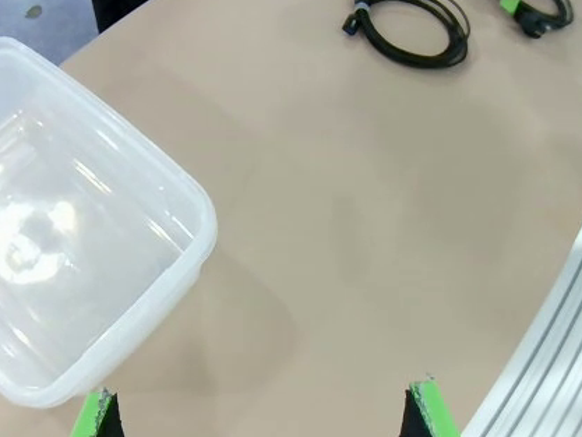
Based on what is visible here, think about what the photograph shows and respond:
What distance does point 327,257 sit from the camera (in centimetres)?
48.1

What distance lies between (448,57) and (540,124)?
144 millimetres

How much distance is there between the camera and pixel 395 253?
49.0 centimetres

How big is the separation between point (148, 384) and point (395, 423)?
223 millimetres

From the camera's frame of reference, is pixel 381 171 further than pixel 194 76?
No

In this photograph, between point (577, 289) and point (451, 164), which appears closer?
point (451, 164)

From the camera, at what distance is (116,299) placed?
0.440 metres

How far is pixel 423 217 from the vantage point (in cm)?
51.0

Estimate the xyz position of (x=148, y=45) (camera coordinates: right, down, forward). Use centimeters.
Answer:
(-17.1, -21.6, 58.1)

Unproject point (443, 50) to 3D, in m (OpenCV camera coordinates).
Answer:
(0.200, -0.223, 0.622)

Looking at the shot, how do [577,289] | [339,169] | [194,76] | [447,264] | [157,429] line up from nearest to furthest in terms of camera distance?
[157,429] → [447,264] → [339,169] → [194,76] → [577,289]

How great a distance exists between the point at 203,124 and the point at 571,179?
0.442 meters

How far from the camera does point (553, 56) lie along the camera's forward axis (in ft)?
2.138

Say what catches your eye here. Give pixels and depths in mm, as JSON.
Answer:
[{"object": "translucent white plastic bin", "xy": [184, 257], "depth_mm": 351}]

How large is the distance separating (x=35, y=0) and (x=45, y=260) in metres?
1.935

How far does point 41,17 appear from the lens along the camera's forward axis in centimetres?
182.5

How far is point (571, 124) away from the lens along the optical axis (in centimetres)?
59.6

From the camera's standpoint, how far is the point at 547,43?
663 millimetres
